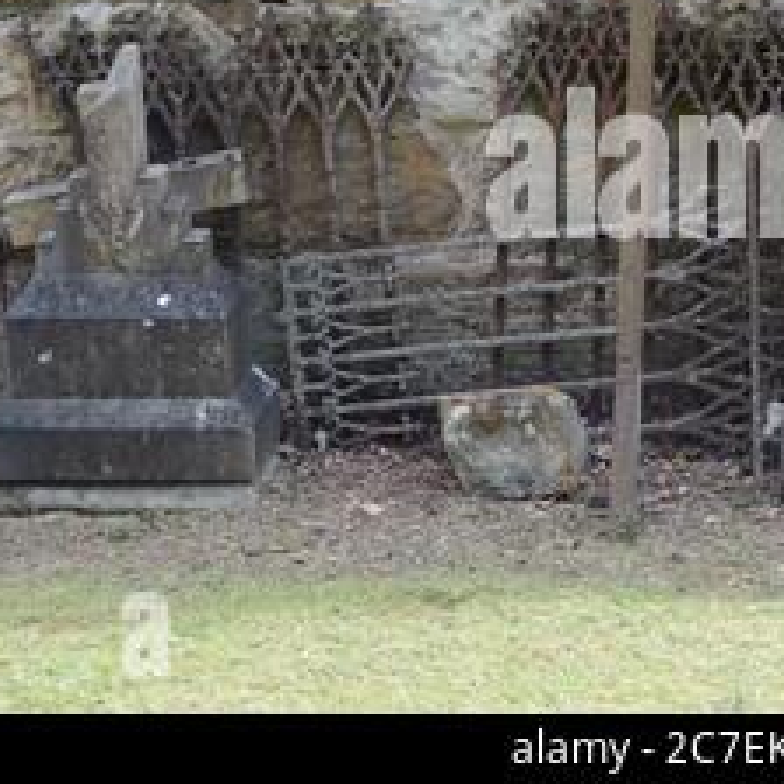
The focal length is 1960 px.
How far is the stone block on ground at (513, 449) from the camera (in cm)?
381.2
